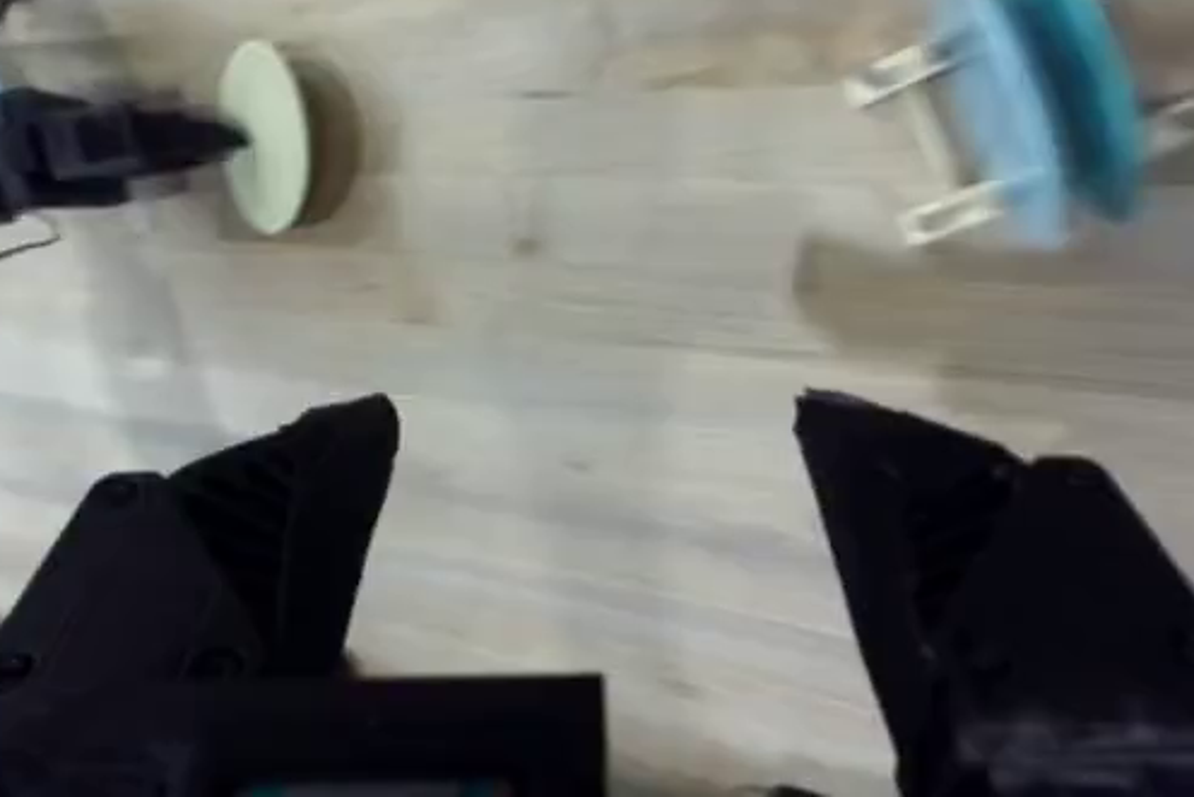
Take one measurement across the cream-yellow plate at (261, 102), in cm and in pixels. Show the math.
Actual size ≈ 11.4 cm
Edges: (259, 41), (274, 233)
Size in the image = √((274 − 259)² + (233 − 41)²) = 193 px
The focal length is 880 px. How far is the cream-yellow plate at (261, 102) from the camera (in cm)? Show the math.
Depth = focal length × actual size ÷ size in the image = 880 × 11.4 ÷ 193 = 52.0 cm
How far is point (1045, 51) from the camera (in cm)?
29.6
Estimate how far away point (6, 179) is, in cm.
50.2
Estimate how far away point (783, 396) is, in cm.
45.3
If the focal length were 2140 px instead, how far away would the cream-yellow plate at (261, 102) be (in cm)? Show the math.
Depth = focal length × actual size ÷ size in the image = 2140 × 11.4 ÷ 193 = 126.4 cm
